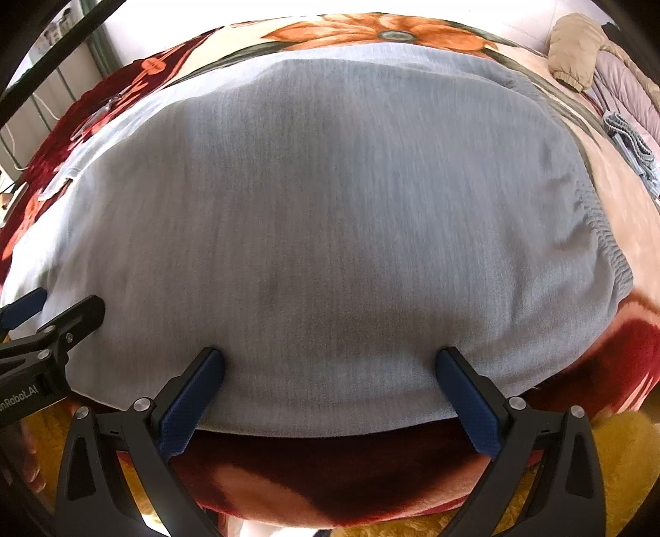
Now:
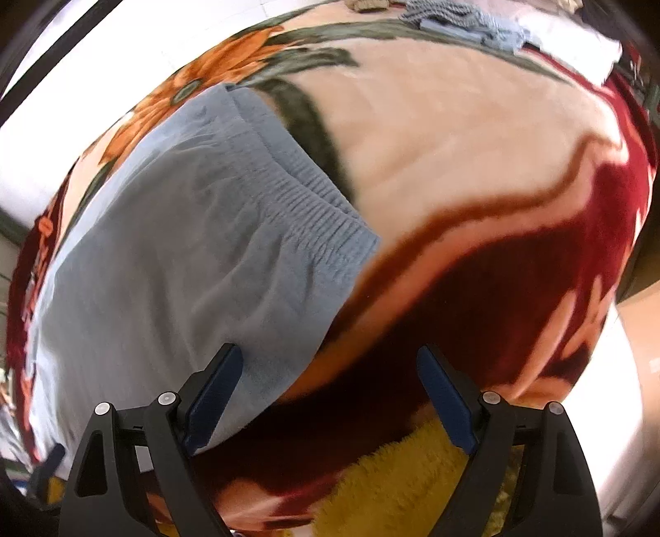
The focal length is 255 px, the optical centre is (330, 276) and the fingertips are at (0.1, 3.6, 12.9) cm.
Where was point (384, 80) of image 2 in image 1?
[614, 175]
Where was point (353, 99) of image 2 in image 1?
[603, 175]
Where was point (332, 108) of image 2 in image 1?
[596, 171]
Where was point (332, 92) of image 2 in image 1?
[594, 158]
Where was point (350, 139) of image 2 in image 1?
[607, 207]
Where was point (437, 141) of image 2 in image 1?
[633, 241]
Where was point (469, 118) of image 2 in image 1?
[643, 238]
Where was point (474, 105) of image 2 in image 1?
[645, 231]
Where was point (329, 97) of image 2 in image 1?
[593, 161]
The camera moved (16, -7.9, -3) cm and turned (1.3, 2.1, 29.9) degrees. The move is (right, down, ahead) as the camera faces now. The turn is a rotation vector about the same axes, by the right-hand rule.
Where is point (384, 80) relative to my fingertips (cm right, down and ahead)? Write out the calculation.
Same point in image 1: (614, 175)
Lens distortion: too large to triangulate
Depth: about 15.9 cm
Right of the camera: about 4.4 cm
Down from the camera: about -16.0 cm
From the fingertips = (right, down, depth) - fingertips = (4.4, -16.0, 15.9) - (0.1, 3.6, 12.9) = (4.3, -19.6, 3.0) cm
Between the fingers? no
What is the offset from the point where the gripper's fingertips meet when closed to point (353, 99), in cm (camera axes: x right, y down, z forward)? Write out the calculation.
Same point in image 1: (603, 175)
Lens distortion: too large to triangulate
Depth: about 15.7 cm
Right of the camera: about 1.7 cm
Down from the camera: about -13.3 cm
From the fingertips = (right, down, depth) - fingertips = (1.7, -13.3, 15.7) - (0.1, 3.6, 12.9) = (1.6, -16.9, 2.8) cm
Between the fingers? no
